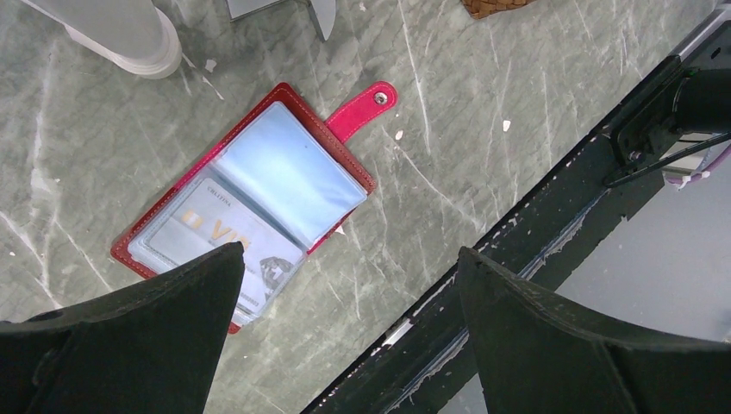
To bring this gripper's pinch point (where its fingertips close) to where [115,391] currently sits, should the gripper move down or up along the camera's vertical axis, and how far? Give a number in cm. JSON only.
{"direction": "down", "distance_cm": 1.9}

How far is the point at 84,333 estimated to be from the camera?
0.07 m

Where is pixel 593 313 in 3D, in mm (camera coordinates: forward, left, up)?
(84, -52, -24)

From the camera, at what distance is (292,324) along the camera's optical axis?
304mm

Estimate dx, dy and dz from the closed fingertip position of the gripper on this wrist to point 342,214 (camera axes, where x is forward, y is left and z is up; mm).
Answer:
(128, 10, 14)

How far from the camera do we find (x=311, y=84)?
26.0 centimetres

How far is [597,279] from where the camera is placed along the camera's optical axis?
43.3 centimetres

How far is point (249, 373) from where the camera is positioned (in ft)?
0.99

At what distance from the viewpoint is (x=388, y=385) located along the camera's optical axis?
0.36 meters

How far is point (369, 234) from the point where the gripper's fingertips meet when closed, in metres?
0.16

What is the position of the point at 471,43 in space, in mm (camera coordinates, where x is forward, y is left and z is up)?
(297, -86, 133)

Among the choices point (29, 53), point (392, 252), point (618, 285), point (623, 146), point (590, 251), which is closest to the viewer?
point (29, 53)

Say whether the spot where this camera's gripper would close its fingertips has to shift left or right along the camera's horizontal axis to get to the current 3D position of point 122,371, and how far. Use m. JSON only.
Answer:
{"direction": "left", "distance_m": 0.044}

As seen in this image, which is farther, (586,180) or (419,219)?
(586,180)

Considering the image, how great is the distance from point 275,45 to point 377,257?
18.0cm

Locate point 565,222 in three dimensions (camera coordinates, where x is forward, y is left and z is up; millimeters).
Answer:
(389, -211, -13)

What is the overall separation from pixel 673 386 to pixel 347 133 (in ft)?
0.81

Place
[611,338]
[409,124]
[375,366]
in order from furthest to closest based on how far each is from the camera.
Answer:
[375,366] > [409,124] > [611,338]

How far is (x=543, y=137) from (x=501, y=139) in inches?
2.00

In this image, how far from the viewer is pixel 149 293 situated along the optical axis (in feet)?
0.30

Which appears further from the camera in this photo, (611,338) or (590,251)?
(590,251)

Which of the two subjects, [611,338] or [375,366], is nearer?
[611,338]

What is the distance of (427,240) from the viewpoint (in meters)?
0.33

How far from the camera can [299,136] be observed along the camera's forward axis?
0.24 metres

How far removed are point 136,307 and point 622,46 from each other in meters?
0.45

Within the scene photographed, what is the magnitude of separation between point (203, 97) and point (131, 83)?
0.131ft

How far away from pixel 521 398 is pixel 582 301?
41.2 cm
